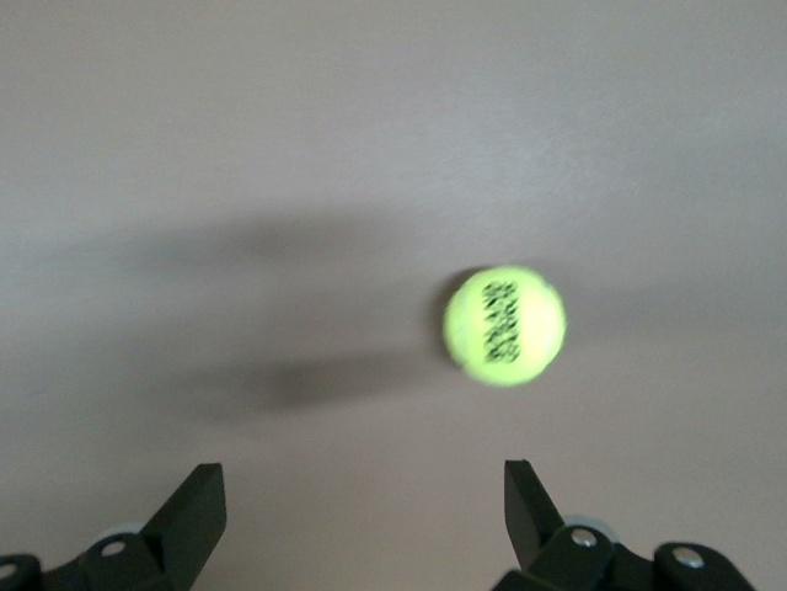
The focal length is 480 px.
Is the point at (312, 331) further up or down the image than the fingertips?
up

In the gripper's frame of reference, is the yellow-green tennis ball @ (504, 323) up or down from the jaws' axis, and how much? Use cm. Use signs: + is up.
+3.5

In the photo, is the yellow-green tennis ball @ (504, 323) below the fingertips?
no

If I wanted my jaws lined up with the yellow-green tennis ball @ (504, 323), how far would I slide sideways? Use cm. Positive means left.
-7.0

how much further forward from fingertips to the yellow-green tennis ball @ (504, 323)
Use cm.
9.8

